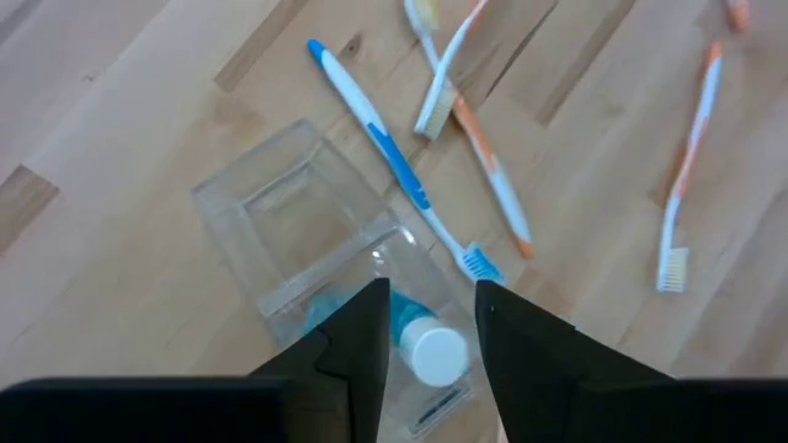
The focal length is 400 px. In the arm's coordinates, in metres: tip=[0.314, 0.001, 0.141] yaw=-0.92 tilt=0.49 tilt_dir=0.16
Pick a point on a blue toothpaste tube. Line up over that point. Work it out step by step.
Blue toothpaste tube: pixel (434, 348)
Where the gripper would land: (361, 273)
Gap right in the picture ≈ 0.014 m
Gap up in the picture ≈ -0.025 m
Picture right, in the arm's axes = (cos(yaw), sin(yaw)) = (cos(-0.92), sin(-0.92)) = (0.606, -0.796)
Picture up, in the arm's axes = (-sin(yaw), cos(yaw)) = (0.796, 0.606)
Move = gap right × picture right + gap up × picture up = 0.014 × (0.606, -0.796) + (-0.025) × (0.796, 0.606) = (-0.011, -0.026) m
Goal = tip + move = (0.314, 0.001) + (-0.011, -0.026) = (0.303, -0.025) m
Distance to move = √((-0.011)² + (-0.026)²) = 0.028 m
Lined up already (within 0.02 m)? 0.028 ≥ 0.02, so no
